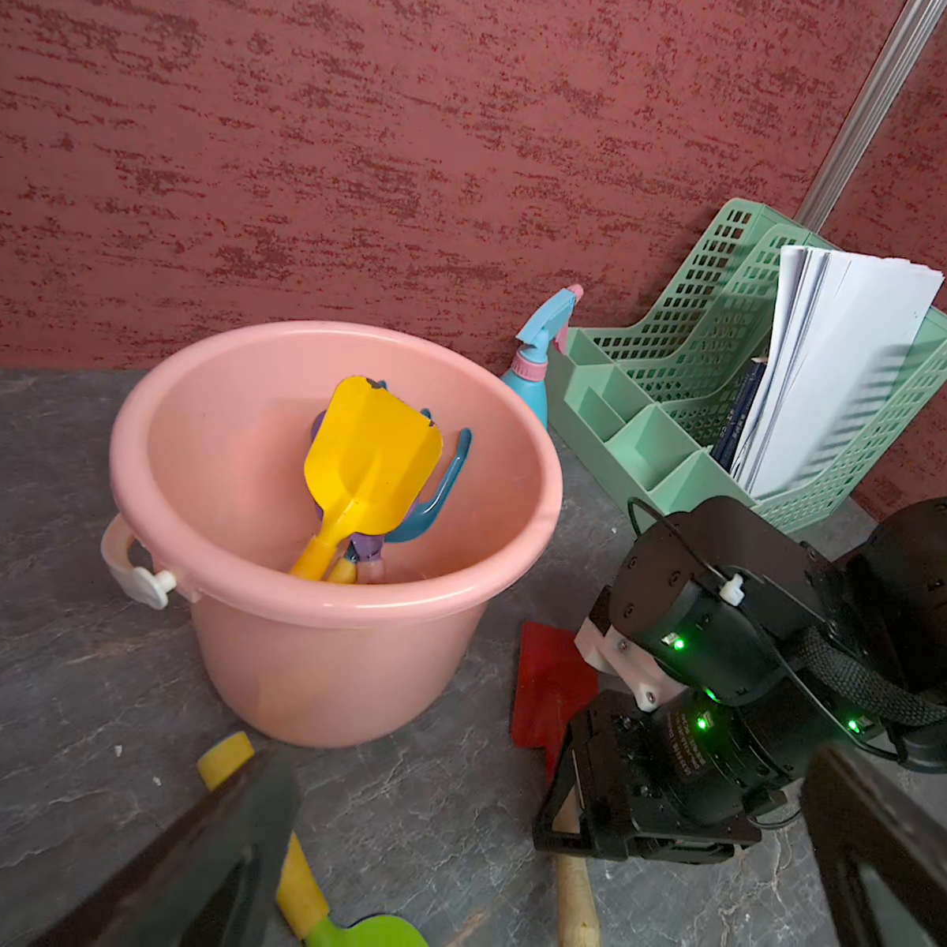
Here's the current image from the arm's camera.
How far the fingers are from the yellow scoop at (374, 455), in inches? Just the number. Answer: 10.5
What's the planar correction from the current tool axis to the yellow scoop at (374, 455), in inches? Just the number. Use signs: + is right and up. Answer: (-4.3, -2.1)
